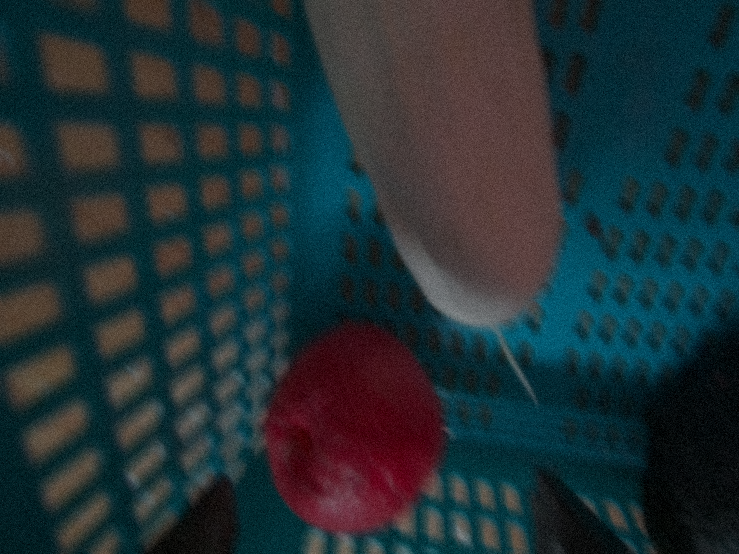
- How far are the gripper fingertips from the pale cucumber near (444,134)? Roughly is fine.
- The pale cucumber near (444,134) is 8 cm away.
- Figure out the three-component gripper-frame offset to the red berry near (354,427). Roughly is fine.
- That's 1 cm left, 1 cm up and 1 cm forward.
